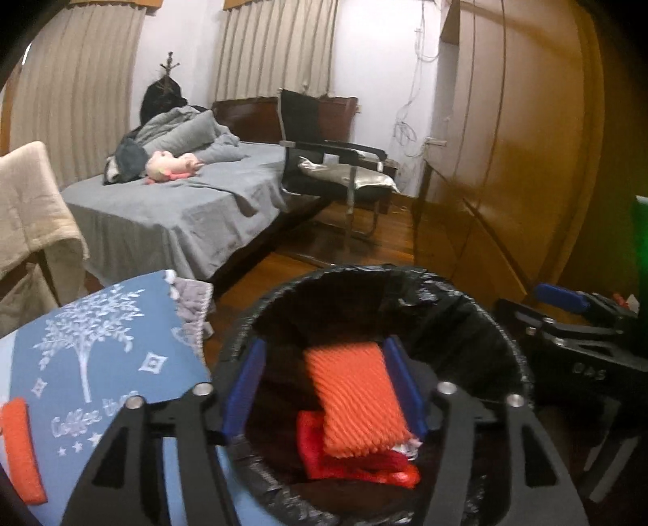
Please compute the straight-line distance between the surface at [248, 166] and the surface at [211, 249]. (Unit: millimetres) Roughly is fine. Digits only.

649

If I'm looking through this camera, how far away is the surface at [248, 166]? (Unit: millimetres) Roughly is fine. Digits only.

1241

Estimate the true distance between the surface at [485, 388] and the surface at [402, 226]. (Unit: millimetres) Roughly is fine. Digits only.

1881

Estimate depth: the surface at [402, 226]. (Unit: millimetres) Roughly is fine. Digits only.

1974

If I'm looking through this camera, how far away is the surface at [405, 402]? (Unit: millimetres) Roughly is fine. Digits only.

84

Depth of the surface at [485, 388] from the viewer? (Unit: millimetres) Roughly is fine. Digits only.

234

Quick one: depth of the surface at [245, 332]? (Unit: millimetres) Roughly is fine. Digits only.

239

